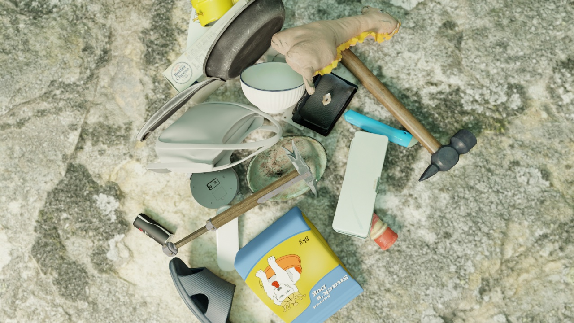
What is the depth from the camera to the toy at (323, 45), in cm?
73.8
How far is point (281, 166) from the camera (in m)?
0.754
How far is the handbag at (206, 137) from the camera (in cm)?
73.0
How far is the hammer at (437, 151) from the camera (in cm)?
79.1
